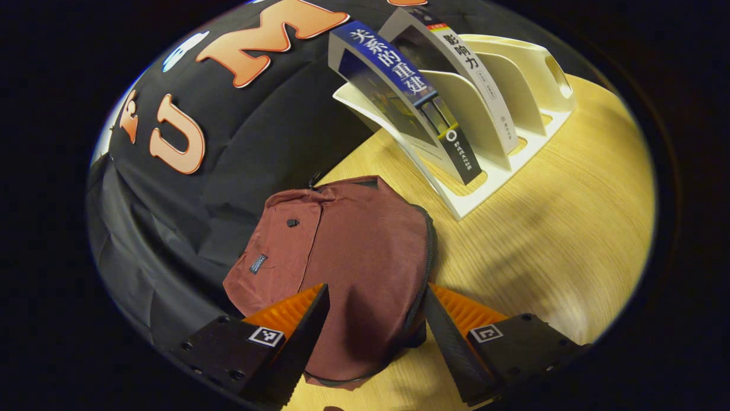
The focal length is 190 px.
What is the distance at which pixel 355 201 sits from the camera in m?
0.236

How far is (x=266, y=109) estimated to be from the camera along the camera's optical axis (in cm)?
38.8

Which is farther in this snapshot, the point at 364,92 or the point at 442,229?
the point at 364,92

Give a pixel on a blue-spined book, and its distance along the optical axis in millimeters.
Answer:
(400, 94), 149 millimeters

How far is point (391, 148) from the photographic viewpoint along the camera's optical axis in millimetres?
402

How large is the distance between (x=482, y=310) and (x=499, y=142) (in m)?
0.170

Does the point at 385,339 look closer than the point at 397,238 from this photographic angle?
Yes

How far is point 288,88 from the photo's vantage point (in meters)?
0.367

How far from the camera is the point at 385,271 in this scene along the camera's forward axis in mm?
159

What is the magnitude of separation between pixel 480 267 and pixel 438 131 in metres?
0.154

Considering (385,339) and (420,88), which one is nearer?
(385,339)

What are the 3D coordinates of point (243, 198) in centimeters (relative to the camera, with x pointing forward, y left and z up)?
(55.0, 41.0, 3.0)

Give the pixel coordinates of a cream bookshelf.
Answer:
[519,94]

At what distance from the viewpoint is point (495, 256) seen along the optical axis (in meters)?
0.134

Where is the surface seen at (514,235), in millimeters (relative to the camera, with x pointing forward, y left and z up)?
(131, -135, -30)

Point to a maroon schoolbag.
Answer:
(345, 254)

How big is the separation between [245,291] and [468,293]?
36.0 centimetres

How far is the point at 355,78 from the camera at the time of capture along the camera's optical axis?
203mm

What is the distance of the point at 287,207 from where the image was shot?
33.7cm

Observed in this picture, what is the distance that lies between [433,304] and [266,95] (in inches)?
21.83
